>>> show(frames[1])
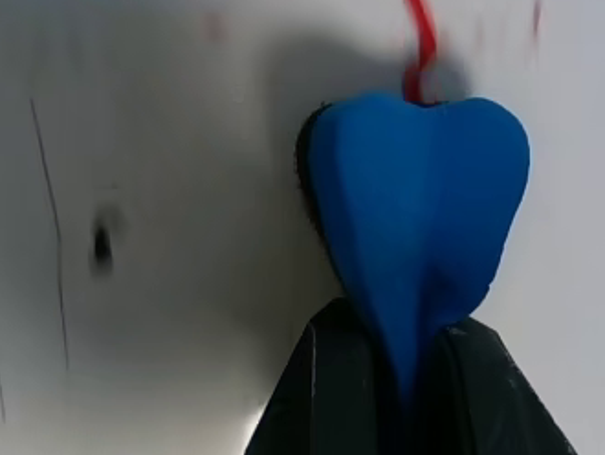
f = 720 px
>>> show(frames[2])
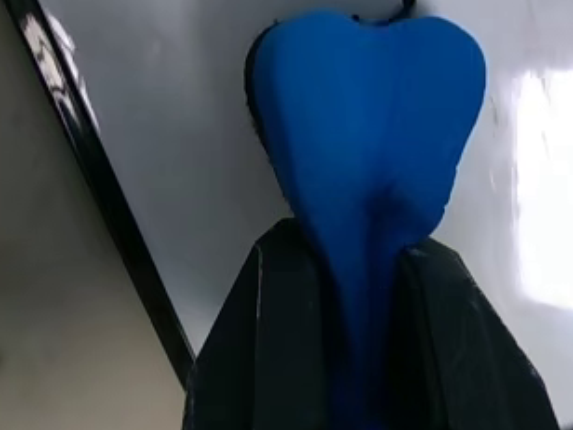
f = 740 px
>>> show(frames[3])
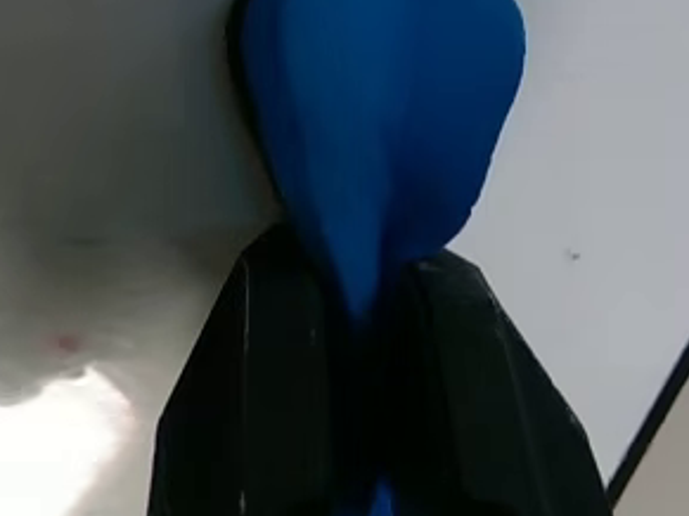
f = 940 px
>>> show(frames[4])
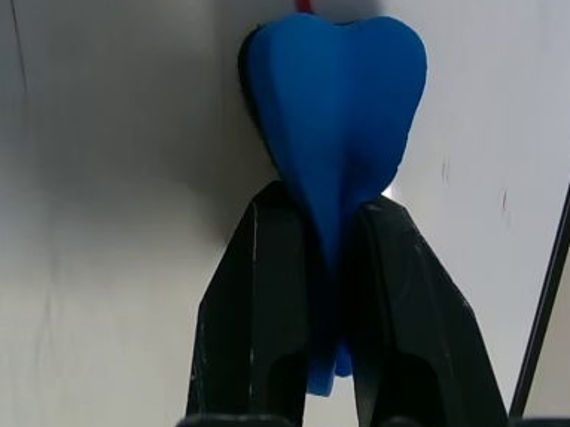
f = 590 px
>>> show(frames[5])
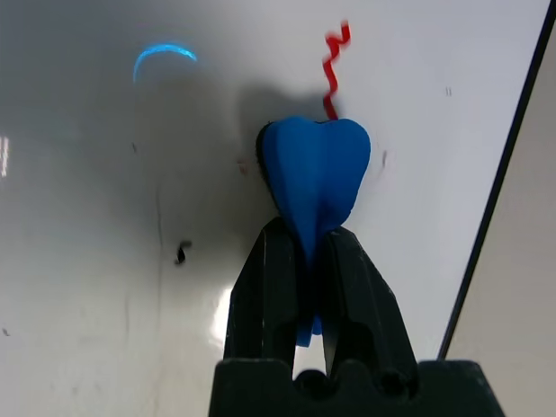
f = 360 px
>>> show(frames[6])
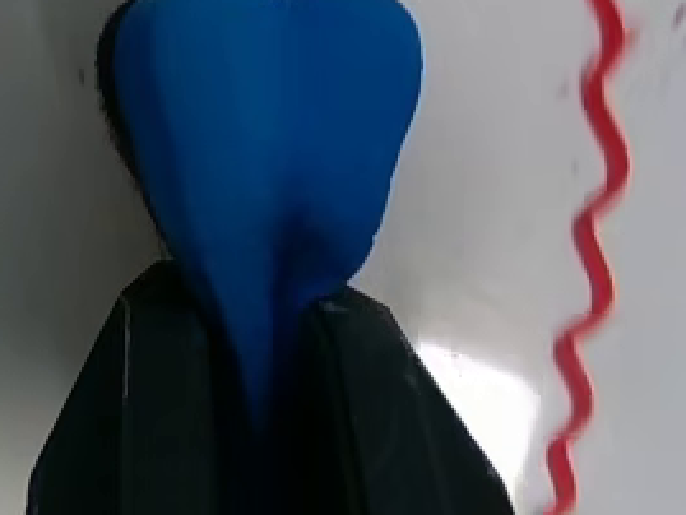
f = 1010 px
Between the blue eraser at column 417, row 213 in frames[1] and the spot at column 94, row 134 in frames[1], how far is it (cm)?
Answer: 5.4 cm
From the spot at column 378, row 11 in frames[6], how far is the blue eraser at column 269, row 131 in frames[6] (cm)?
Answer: 2.1 cm
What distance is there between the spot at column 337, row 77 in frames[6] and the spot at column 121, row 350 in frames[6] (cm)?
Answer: 4.0 cm
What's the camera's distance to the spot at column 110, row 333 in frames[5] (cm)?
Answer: 12.6 cm
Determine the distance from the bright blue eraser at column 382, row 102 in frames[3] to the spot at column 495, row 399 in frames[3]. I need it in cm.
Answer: 3.7 cm
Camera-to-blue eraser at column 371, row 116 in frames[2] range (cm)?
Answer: 10.9 cm
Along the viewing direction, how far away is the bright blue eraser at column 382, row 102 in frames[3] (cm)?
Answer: 10.8 cm
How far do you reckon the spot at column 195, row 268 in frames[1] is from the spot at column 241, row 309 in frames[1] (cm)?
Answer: 1.3 cm
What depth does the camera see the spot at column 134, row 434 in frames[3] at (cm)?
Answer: 13.6 cm
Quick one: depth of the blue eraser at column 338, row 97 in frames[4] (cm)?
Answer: 11.0 cm
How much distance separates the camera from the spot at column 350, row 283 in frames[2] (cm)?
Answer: 10.8 cm
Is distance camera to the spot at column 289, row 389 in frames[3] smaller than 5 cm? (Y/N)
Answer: N
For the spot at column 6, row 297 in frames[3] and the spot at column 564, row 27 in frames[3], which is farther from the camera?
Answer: the spot at column 564, row 27 in frames[3]
